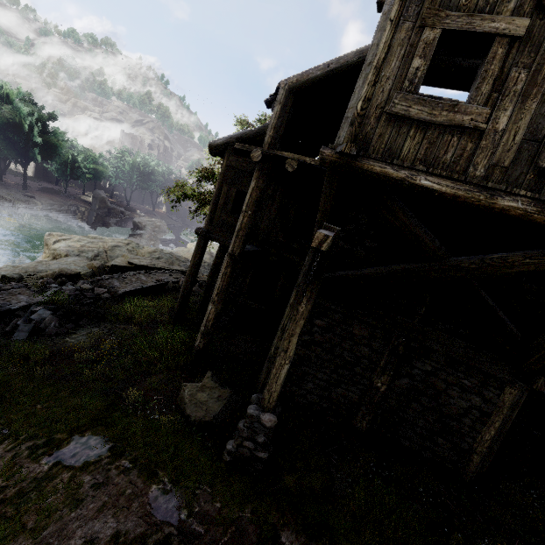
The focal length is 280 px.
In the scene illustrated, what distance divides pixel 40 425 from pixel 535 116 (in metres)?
9.23

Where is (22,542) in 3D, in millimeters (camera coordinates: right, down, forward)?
(-3028, 3271, 3392)

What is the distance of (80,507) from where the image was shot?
12.9 ft

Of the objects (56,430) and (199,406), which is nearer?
(56,430)

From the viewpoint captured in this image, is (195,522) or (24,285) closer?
(195,522)

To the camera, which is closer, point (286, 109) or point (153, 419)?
point (153, 419)

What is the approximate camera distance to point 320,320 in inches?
279

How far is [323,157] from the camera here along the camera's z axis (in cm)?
456

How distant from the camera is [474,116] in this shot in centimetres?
394

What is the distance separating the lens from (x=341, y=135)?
4.52m

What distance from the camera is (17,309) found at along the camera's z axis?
9.88 m

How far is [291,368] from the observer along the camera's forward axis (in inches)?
292

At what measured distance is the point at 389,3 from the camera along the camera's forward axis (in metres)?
4.19

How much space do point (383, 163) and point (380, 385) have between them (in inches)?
197

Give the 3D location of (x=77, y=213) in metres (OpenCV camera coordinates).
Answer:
(-29.66, -8.99, 42.49)

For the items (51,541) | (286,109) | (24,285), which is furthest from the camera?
(24,285)

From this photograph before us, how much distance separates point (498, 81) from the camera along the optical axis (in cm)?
389

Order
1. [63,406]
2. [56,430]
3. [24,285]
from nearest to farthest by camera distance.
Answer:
[56,430] < [63,406] < [24,285]

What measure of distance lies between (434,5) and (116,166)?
63.8 m

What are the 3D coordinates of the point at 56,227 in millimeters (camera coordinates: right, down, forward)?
(-26255, -5479, 33952)

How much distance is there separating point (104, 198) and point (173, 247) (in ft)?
46.8

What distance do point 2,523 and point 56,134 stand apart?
50.6 metres

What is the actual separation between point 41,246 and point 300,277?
30449 mm
